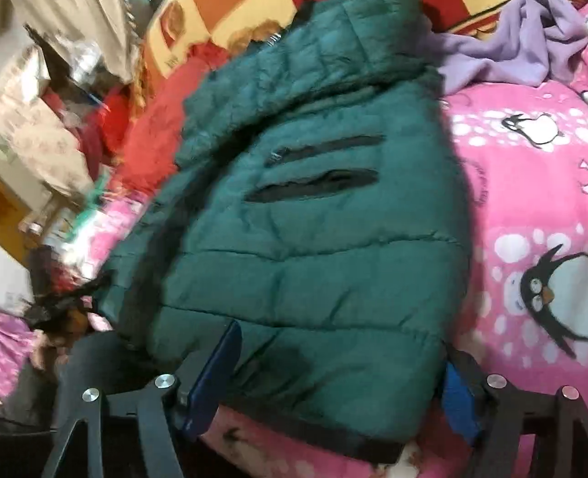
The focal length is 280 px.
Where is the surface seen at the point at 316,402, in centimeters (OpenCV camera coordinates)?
(0.7, 5.9, 9.0)

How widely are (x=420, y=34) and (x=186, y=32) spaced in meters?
0.65

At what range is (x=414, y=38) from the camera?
0.25 metres

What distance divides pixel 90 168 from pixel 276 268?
3.536ft

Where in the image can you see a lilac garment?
[517,40]

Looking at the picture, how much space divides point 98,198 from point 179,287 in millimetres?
796

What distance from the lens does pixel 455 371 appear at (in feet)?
0.23

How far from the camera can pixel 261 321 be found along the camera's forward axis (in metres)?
0.13

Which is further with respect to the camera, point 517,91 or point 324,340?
point 517,91

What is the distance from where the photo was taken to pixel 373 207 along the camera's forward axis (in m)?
0.13

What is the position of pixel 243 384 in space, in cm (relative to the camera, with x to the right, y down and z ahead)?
(-2.4, 6.5, 11.4)

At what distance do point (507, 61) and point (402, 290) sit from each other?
0.36m

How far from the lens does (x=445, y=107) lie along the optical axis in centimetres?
21.8

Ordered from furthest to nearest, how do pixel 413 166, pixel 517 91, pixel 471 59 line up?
pixel 471 59 → pixel 517 91 → pixel 413 166

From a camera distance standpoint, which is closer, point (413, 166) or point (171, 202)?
point (413, 166)

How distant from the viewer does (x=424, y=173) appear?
131 millimetres

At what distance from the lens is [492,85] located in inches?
8.23

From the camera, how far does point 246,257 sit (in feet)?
0.54
